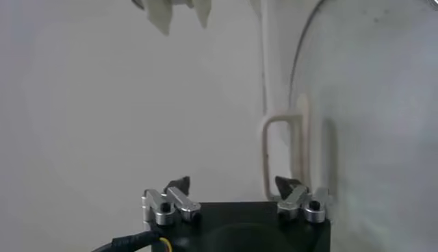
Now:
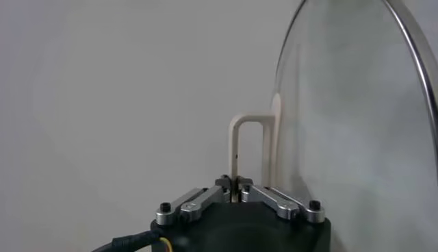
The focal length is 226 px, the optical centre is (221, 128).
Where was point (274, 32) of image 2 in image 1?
[243, 65]
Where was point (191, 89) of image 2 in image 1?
[167, 120]
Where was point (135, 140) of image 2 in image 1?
[111, 171]
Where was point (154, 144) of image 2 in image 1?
[130, 175]
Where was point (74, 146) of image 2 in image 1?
[48, 180]
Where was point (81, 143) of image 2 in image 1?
[56, 176]
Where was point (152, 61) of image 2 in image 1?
[129, 94]
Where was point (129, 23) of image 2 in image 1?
[107, 59]
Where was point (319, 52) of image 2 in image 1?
[278, 83]
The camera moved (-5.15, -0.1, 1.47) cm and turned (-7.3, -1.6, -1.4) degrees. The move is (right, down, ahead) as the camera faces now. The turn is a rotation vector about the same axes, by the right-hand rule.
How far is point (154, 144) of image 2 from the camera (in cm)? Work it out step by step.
Match in image 1: (130, 175)
Lens distortion: small
Corrected for the turn = (130, 175) rotated by (7.3, 1.6, 1.4) degrees = (138, 143)
Shift in x = 138 - 154 = -16 px
Pixels from centre = 138 - 221 = -83 px
Depth = (focal length * move right - pixels from centre * move ahead) / shift = (226 * (-5.15) - (-83) * 1.47) / (-16) = (-1163.9 - (-122.01)) / (-16) = -1041.89 / (-16) = 65.1 cm
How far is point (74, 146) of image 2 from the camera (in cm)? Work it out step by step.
Match in image 1: (48, 180)
Lens distortion: small
Corrected for the turn = (48, 180) rotated by (7.3, 1.6, 1.4) degrees = (60, 146)
Shift in x = 60 - 74 = -14 px
Pixels from centre = 60 - 221 = -161 px
Depth = (focal length * move right - pixels from centre * move ahead) / shift = (226 * (-5.15) - (-161) * 1.47) / (-14) = (-1163.9 - (-236.67)) / (-14) = -927.23 / (-14) = 66.2 cm
